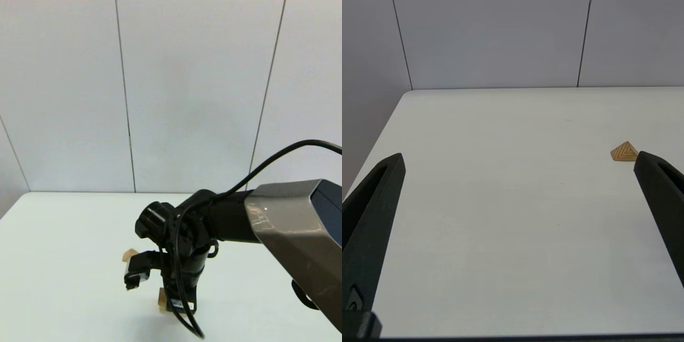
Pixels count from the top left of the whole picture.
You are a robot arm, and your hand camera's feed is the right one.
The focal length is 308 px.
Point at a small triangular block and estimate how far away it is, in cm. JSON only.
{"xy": [623, 152], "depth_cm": 51.2}
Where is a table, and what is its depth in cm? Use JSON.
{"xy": [502, 214], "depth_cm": 42.8}
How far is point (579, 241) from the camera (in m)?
0.39
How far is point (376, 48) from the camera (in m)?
0.68
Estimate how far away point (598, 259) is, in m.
0.37
